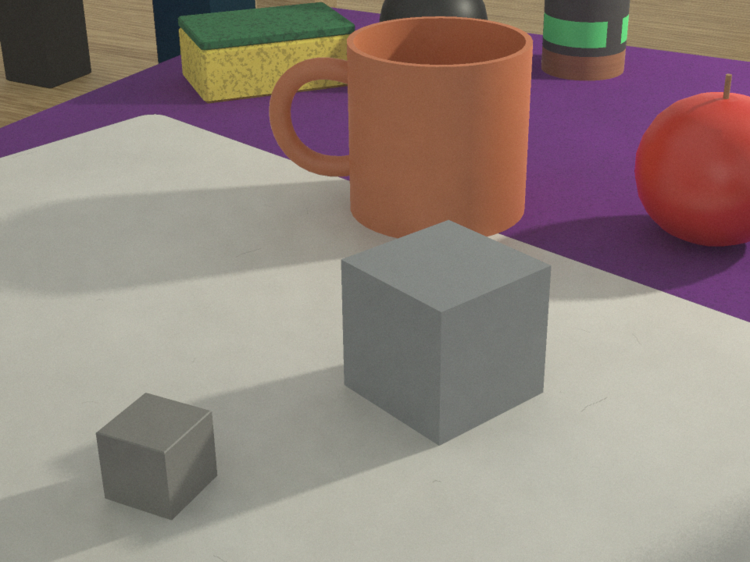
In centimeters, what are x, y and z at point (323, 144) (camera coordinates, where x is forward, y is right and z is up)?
(63.7, -2.8, 7.4)

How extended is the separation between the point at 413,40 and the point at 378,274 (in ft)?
0.685

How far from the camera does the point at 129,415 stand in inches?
14.07

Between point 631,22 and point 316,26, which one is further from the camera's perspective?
point 631,22

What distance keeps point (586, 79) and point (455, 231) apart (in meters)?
0.350

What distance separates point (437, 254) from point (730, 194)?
5.91 inches

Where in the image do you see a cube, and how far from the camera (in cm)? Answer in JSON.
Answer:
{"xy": [157, 455], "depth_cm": 34.2}

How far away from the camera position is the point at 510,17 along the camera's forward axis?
363.2 cm

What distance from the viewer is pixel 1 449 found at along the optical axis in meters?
0.385

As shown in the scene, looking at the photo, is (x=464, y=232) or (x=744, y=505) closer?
(x=744, y=505)

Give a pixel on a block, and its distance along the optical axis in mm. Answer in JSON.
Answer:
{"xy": [444, 328], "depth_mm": 366}

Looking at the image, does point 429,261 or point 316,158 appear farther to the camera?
point 316,158

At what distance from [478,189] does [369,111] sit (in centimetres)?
5.8

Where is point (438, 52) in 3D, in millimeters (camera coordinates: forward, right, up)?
(565, 30, 109)

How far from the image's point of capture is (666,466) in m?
0.373

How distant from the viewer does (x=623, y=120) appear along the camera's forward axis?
666 millimetres

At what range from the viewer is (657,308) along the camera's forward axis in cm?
46.6

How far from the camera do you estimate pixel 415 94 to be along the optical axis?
494 millimetres

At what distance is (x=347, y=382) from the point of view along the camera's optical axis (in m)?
0.416
